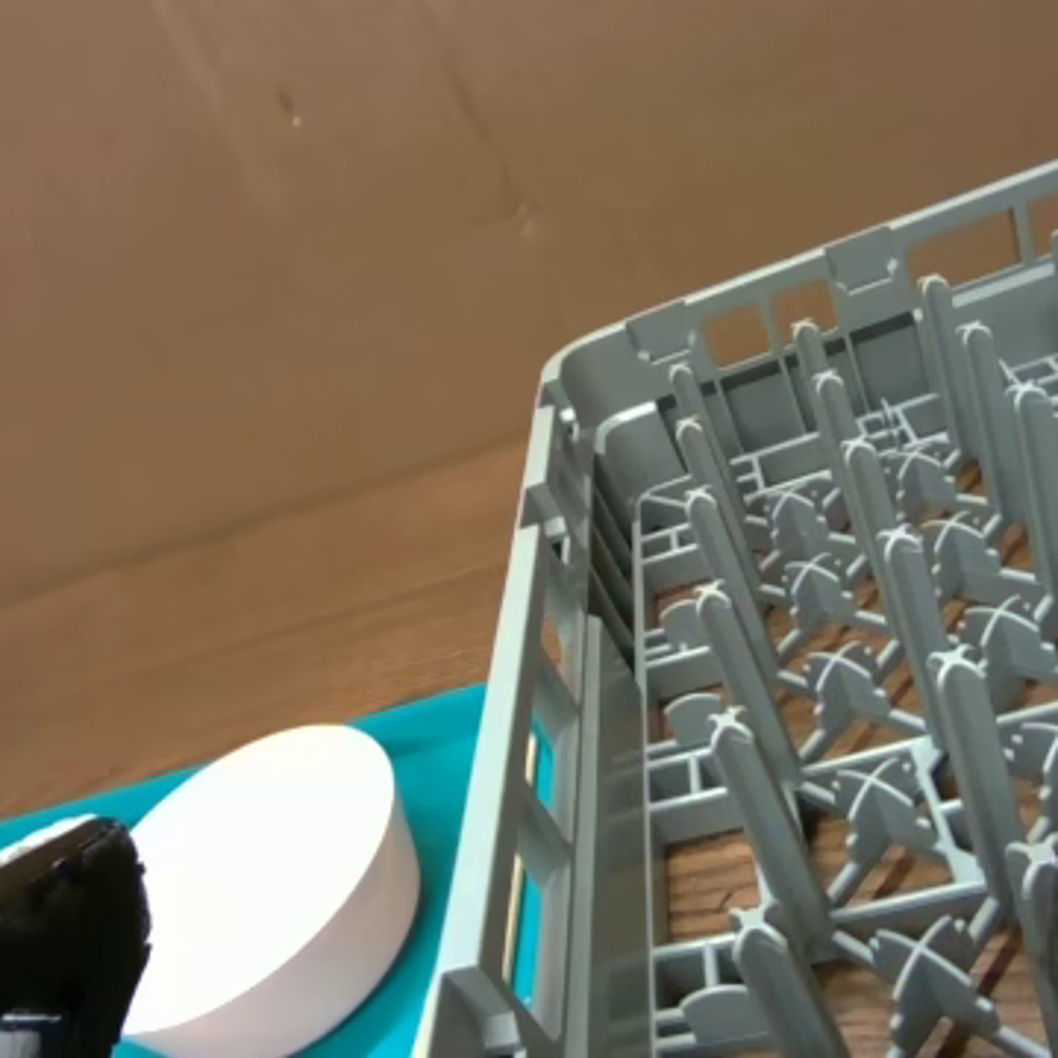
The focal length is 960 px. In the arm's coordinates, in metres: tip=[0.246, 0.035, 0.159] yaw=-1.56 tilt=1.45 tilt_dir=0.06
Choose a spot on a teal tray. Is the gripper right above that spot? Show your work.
Teal tray: pixel (421, 733)
Spot straight below the gripper: below the picture
Gap right in the picture ≈ -0.147 m
Gap up in the picture ≈ 0.237 m
Picture right, in the arm's axes = (cos(yaw), sin(yaw)) = (cos(-1.56), sin(-1.56)) = (0.011, -1.000)
Picture up, in the arm's axes = (-sin(yaw), cos(yaw)) = (1.000, 0.011)
Move = gap right * picture right + gap up * picture up = -0.147 * (0.011, -1.000) + 0.237 * (1.000, 0.011) = (0.235, 0.150) m
Goal = tip + move = (0.246, 0.035) + (0.235, 0.150) = (0.481, 0.185) m
Distance to move = sqrt(0.235^2 + 0.150^2) = 0.279 m
Lined up (within 0.02 m)? 0.279 >= 0.02, so no
